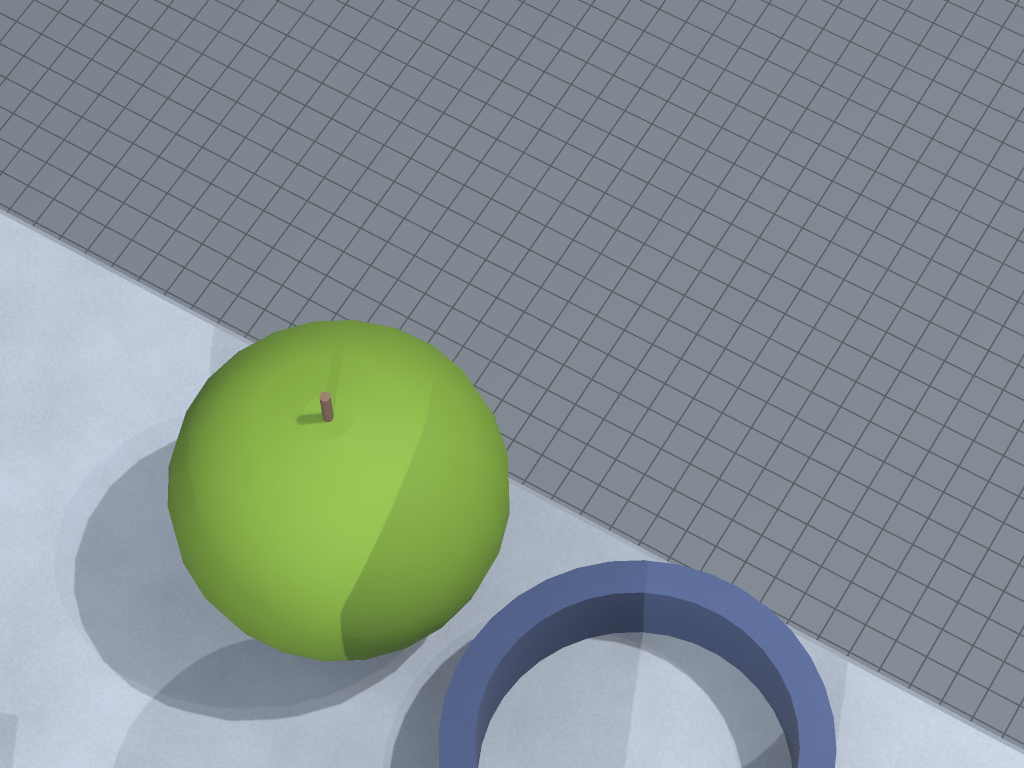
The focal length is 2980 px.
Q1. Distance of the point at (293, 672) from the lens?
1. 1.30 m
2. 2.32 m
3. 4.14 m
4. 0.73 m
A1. 4

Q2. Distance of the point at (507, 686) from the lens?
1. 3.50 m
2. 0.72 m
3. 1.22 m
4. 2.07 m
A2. 2

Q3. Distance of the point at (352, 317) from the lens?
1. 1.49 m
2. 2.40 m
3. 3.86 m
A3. 1

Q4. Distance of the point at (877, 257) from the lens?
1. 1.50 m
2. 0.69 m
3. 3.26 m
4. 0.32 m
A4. 1

